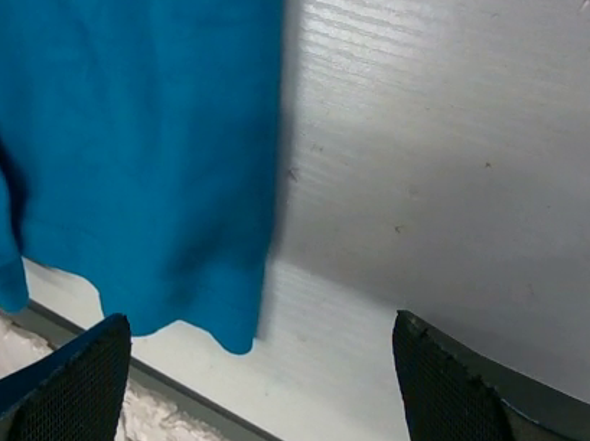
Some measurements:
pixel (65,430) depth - 9.7cm.
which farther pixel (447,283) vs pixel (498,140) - Pixel (447,283).
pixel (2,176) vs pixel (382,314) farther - Pixel (2,176).
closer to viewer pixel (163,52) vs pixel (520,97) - Pixel (520,97).
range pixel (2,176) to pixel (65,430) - 12.9cm.
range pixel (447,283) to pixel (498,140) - 3.9cm.
